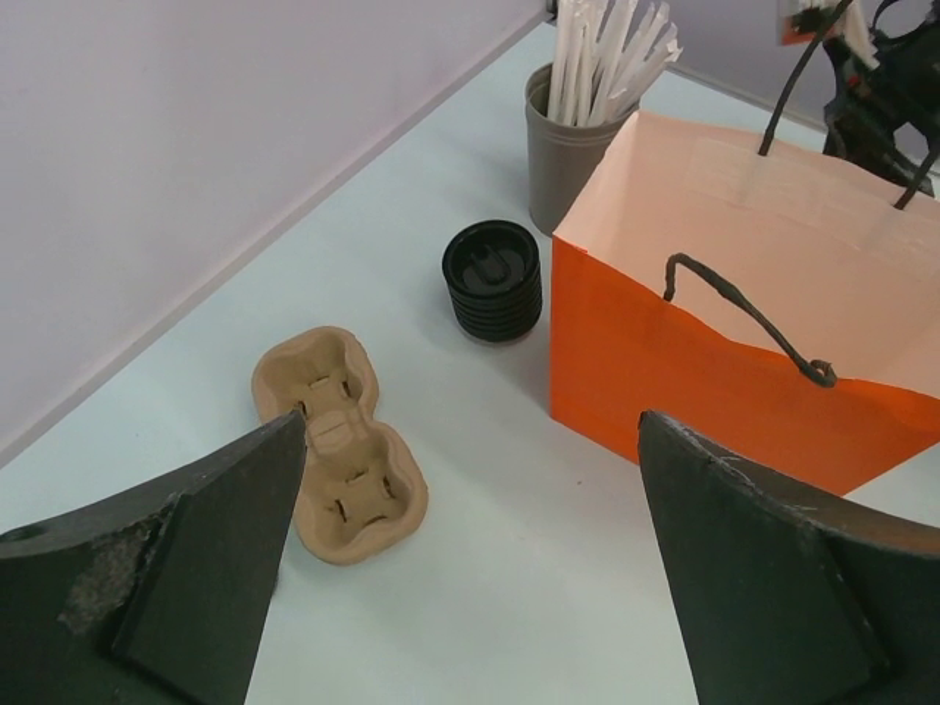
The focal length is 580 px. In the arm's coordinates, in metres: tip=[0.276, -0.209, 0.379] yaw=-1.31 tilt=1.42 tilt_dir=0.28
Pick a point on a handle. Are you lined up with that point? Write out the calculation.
Handle: at (820, 373)
Going straight down, the gripper lands at: (527, 608)
Offset right in the image ≈ 0.135 m
Offset up in the image ≈ 0.054 m
Image right, in the arm's axes = (cos(yaw), sin(yaw)) = (cos(-1.31), sin(-1.31)) = (0.258, -0.966)
Image up, in the arm's axes = (-sin(yaw), cos(yaw)) = (0.966, 0.258)
Move = offset right × image right + offset up × image up = 0.135 × (0.258, -0.966) + 0.054 × (0.966, 0.258) = (0.087, -0.116) m
New position = tip + move = (0.276, -0.209) + (0.087, -0.116) = (0.363, -0.325) m
Length of the move = √(0.087² + (-0.116)²) = 0.145 m
Lined up (within 0.02 m)? 0.145 ≥ 0.02, so no
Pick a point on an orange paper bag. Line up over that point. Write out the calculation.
Orange paper bag: at (790, 253)
Going straight down, the gripper lands at: (527, 608)
Offset right in the image ≈ 0.182 m
Offset up in the image ≈ 0.179 m
Image right, in the arm's axes = (cos(yaw), sin(yaw)) = (cos(-1.31), sin(-1.31)) = (0.258, -0.966)
Image up, in the arm's axes = (-sin(yaw), cos(yaw)) = (0.966, 0.258)
Move = offset right × image right + offset up × image up = 0.182 × (0.258, -0.966) + 0.179 × (0.966, 0.258) = (0.220, -0.130) m
New position = tip + move = (0.276, -0.209) + (0.220, -0.130) = (0.496, -0.339) m
Length of the move = √(0.220² + (-0.130)²) = 0.256 m
Lined up already (within 0.02 m)? 0.256 ≥ 0.02, so no
